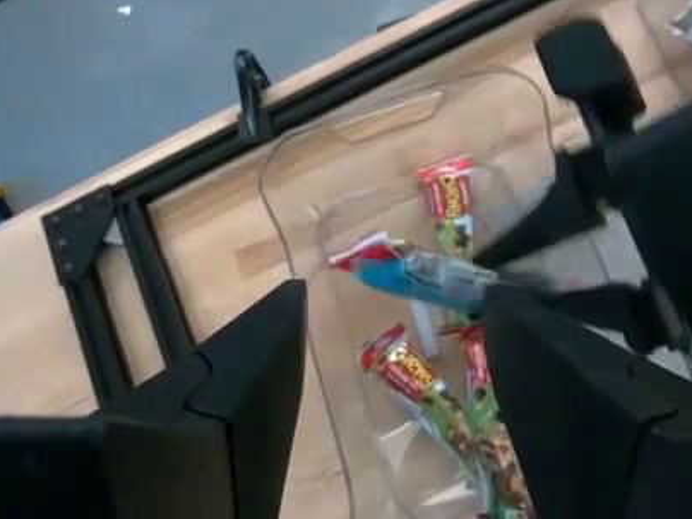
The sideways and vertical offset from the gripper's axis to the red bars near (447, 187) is 2.2 inches to the right and 2.3 inches down.
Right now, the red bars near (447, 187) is 11.4 inches from the gripper tips.
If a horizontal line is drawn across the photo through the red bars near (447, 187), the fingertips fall below it.
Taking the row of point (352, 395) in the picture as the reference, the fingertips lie above it.
